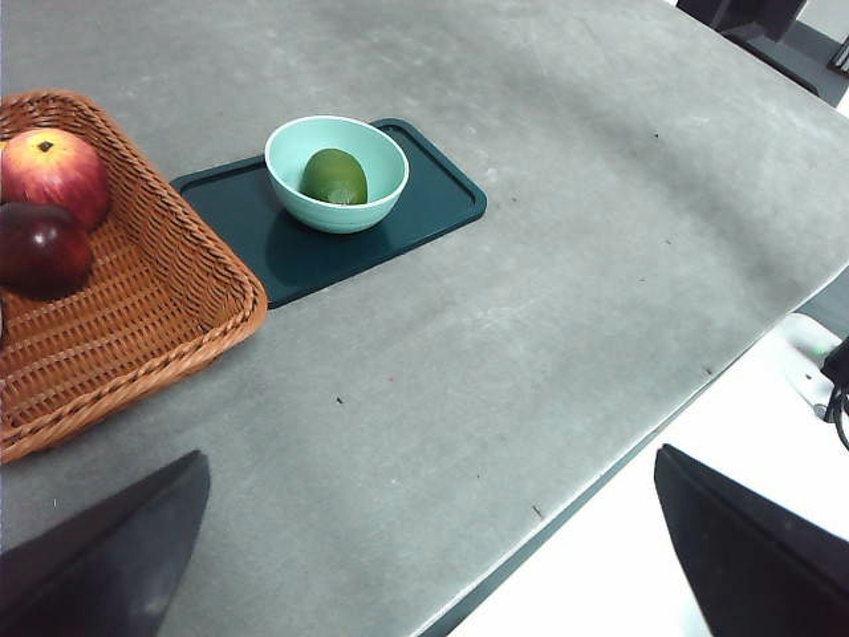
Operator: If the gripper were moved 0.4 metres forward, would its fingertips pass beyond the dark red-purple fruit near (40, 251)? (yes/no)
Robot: yes
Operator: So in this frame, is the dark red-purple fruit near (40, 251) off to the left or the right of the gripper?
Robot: left
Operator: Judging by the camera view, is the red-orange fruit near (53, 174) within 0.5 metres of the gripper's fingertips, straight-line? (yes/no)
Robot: yes
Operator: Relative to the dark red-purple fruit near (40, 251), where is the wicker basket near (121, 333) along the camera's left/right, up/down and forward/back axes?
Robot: right 0.036 metres, down 0.054 metres and forward 0.030 metres
